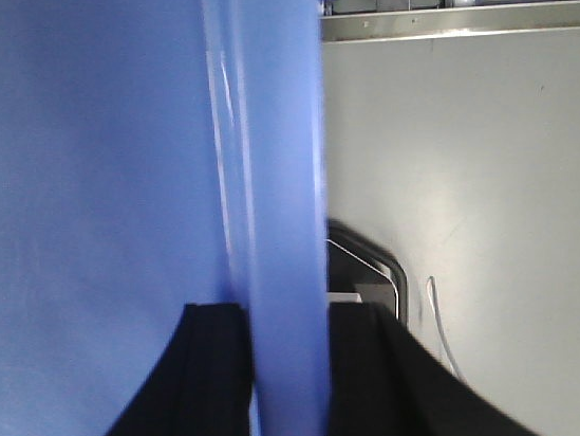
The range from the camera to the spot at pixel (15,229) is 0.175 meters.
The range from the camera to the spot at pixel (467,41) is 1.080 meters.
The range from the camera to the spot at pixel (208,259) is 0.173 meters.
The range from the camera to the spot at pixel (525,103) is 0.978 meters.
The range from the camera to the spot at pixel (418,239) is 1.012 meters.
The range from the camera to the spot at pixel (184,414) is 0.080 meters.
